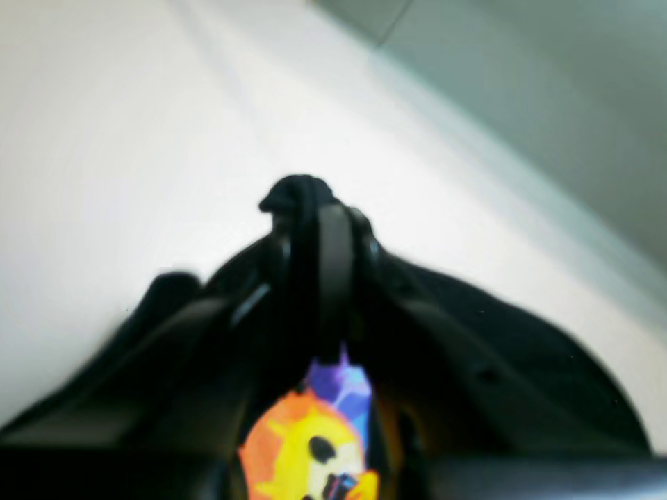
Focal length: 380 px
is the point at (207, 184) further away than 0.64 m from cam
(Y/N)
N.

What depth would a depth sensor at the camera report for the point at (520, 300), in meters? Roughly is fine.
0.39 m.

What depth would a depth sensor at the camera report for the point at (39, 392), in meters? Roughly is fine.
0.18 m.

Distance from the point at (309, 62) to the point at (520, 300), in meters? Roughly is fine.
0.34 m.

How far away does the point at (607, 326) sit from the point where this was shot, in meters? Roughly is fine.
0.45 m.

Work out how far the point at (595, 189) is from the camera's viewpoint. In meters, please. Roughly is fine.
0.52 m.

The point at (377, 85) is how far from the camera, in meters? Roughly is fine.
0.46 m.

